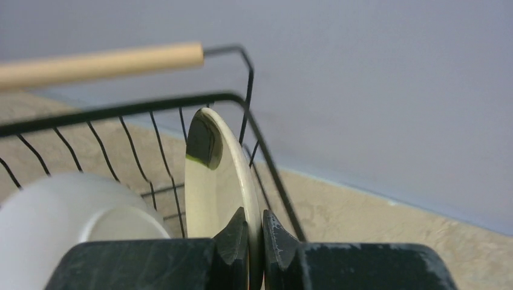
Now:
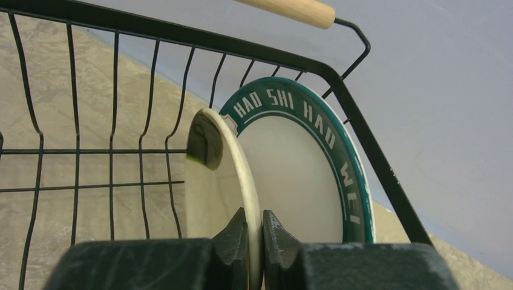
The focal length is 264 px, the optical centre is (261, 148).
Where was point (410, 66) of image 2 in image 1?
[332, 59]
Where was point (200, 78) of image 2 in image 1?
[164, 118]
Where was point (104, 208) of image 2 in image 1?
hidden
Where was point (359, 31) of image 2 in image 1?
[242, 53]
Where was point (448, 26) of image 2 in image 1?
[346, 9]
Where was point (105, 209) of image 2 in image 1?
hidden
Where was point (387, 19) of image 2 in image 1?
[282, 22]
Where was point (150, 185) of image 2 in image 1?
hidden
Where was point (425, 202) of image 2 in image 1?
[433, 188]
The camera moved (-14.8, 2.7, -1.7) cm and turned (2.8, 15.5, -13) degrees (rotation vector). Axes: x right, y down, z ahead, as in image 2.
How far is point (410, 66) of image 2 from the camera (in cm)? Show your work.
Match in image 1: (332, 59)
Lens distortion: small
Corrected for the turn = (332, 59) rotated by (-2.8, -15.5, 13) degrees = (275, 86)
Parallax in x = 275 − 410 = -135 px
Pixels from centre = 275 − 261 = 14 px
Depth = (focal length × move right − pixels from centre × move ahead) / parallax = (264 × (-14.8) − 14 × (-1.7)) / (-135) = (-3907.2 − (-23.8)) / (-135) = -3883.4 / (-135) = 28.8 cm
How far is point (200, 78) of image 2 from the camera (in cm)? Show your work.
Match in image 1: (164, 118)
Lens distortion: small
Corrected for the turn = (164, 118) rotated by (-2.8, -15.5, 13) degrees = (83, 95)
Parallax in x = 83 − 200 = -117 px
Pixels from centre = 83 − 261 = -178 px
Depth = (focal length × move right − pixels from centre × move ahead) / parallax = (264 × (-14.8) − (-178) × (-1.7)) / (-117) = (-3907.2 − 302.6) / (-117) = -4209.8 / (-117) = 36.0 cm
